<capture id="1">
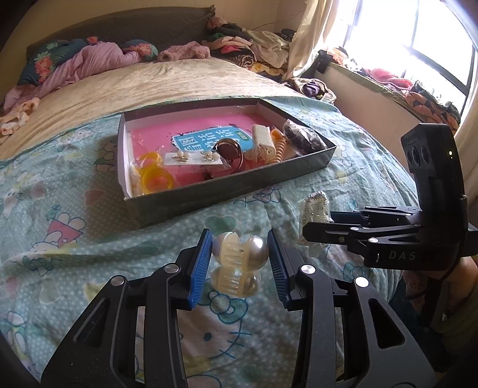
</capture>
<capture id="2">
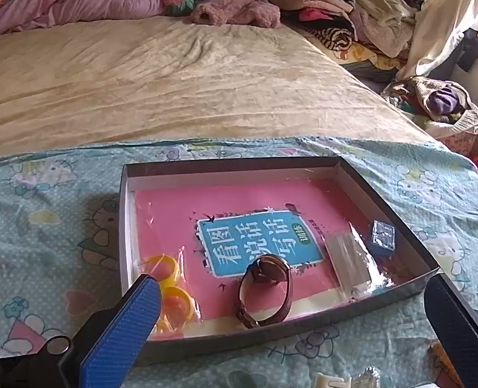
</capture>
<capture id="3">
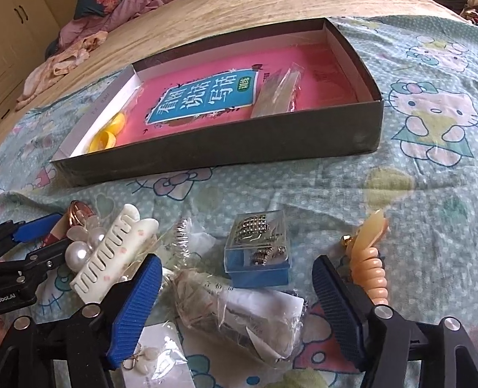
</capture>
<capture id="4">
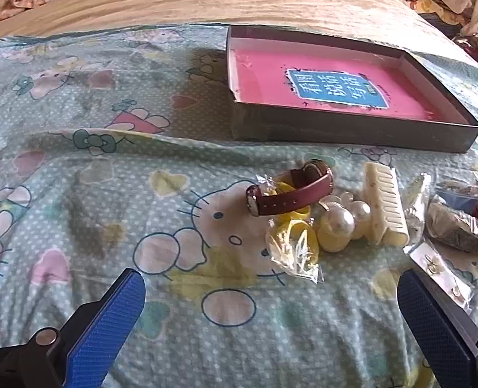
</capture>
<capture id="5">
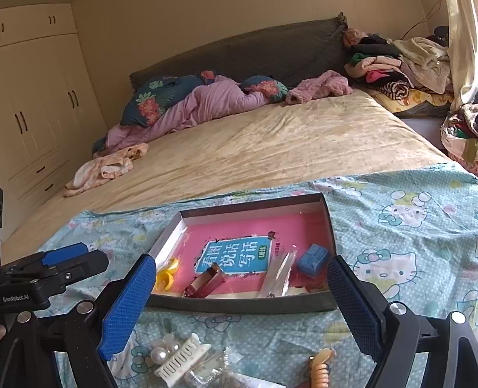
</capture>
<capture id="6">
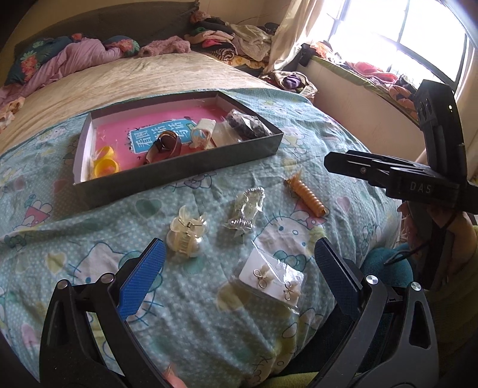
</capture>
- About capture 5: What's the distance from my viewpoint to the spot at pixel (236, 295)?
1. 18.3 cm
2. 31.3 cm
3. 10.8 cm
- 2
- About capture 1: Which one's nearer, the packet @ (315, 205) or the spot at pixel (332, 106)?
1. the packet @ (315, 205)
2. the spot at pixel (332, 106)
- 1
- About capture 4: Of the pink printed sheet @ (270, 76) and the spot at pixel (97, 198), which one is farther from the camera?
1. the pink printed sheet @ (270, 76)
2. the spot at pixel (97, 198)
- 1
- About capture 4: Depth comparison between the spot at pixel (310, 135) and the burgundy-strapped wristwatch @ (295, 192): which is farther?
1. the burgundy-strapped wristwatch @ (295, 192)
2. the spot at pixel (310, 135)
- 2
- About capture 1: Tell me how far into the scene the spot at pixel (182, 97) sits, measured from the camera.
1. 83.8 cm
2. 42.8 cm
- 2
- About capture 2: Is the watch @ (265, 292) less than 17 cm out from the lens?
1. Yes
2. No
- 2
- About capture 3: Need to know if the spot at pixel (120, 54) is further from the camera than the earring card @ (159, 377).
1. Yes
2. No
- 1
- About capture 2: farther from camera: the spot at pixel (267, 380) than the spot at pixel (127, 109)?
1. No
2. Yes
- 1
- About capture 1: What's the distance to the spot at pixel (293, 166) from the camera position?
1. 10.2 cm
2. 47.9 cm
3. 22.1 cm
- 3
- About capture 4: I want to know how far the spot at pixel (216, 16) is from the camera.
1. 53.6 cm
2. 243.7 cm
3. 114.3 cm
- 1
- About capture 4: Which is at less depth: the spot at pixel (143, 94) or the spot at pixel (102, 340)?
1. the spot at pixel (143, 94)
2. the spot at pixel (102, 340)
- 2
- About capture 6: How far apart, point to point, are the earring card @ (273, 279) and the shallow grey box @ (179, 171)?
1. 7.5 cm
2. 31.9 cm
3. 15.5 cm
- 3
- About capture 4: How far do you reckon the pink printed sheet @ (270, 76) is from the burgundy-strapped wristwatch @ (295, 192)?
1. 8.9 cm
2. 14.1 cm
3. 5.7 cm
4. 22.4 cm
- 4
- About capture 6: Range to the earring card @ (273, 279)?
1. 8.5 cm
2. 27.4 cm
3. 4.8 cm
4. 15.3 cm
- 4
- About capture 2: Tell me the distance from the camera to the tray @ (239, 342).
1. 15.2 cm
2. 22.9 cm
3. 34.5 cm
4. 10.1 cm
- 2
